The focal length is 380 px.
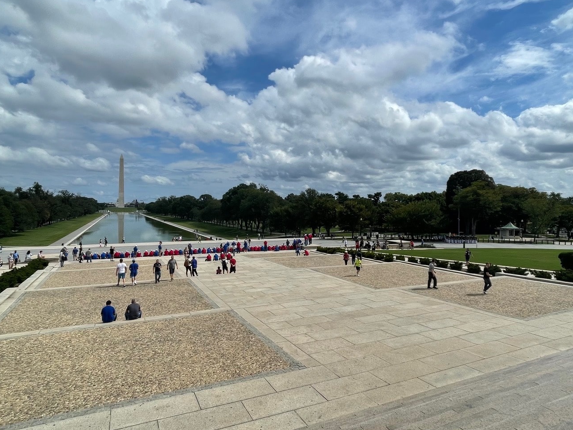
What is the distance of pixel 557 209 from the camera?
75.0m

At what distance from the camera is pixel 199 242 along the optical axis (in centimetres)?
5538

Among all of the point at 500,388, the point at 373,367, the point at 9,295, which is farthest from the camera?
the point at 9,295

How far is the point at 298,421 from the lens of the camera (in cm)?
627

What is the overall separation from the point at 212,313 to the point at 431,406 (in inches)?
393

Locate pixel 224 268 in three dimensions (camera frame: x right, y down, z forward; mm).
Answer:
(-4125, 3742, 25833)

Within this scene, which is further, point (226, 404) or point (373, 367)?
point (373, 367)

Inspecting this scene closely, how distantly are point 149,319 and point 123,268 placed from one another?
8491 millimetres

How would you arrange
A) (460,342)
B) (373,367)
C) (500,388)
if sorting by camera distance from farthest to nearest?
(460,342) > (373,367) > (500,388)

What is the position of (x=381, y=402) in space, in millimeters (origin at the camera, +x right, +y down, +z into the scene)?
(1779, 3532, 6835)

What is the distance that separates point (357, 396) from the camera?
712 centimetres

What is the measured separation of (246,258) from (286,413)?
30.0m

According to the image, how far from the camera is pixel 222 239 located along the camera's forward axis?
221ft

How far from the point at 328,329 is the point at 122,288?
13326 mm

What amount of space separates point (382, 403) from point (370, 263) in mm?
24690

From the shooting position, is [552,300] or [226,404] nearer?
[226,404]

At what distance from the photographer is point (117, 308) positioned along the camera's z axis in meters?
15.9

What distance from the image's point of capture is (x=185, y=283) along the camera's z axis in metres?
22.4

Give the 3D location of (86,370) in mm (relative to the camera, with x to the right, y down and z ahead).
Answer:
(-4709, 3693, 8980)

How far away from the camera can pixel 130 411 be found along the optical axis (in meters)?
6.84

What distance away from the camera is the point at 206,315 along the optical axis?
562 inches

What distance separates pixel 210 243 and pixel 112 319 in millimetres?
41304

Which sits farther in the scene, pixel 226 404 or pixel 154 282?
pixel 154 282
